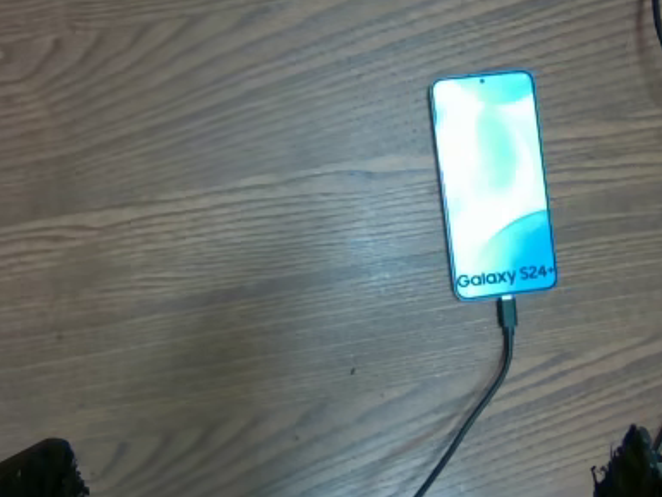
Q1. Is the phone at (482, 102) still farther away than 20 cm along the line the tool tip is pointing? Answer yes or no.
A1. yes

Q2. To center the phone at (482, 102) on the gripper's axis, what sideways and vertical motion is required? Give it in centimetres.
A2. 9 right / 1 up

